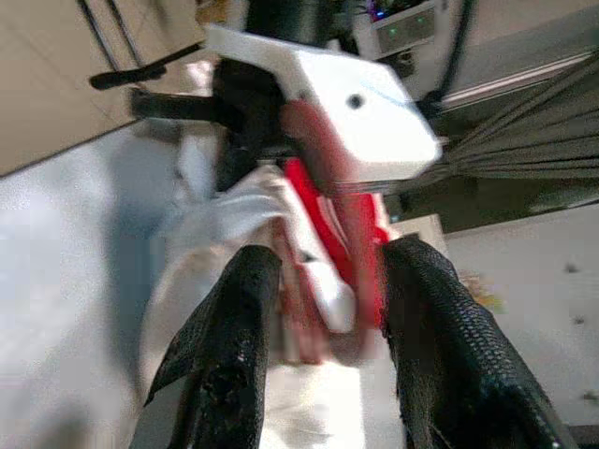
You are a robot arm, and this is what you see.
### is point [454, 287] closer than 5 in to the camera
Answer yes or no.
yes

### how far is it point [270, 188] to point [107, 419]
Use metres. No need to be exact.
around 0.11 m

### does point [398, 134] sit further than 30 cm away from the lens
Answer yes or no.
no

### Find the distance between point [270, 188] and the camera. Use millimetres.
around 173 mm

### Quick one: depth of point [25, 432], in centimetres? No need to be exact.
around 12 cm

